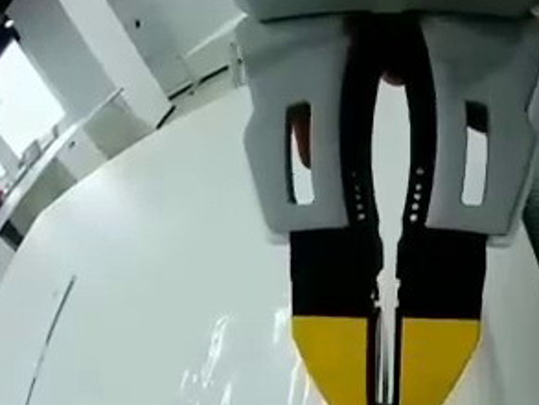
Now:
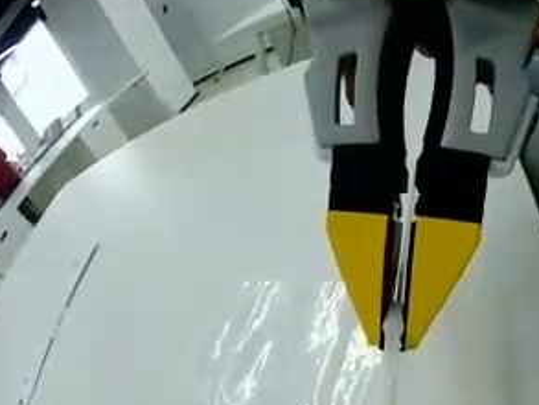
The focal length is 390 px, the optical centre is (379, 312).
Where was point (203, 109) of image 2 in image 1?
[178, 126]
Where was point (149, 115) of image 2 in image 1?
[127, 132]
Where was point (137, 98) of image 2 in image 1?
[112, 116]
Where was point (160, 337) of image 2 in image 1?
[144, 367]
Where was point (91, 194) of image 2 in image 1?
[68, 221]
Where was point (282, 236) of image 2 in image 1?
[259, 257]
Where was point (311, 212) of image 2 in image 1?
hidden
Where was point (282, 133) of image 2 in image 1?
hidden
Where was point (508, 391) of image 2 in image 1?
out of view
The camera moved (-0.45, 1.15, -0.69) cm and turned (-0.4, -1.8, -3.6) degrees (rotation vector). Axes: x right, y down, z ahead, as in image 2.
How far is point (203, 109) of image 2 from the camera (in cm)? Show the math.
Match in image 1: (178, 126)
Lens distortion: too large to triangulate
Depth by eye ≈ 70.6 cm
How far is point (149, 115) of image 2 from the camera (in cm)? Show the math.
Match in image 1: (127, 132)
Lens distortion: too large to triangulate
Depth by eye ≈ 283.7 cm
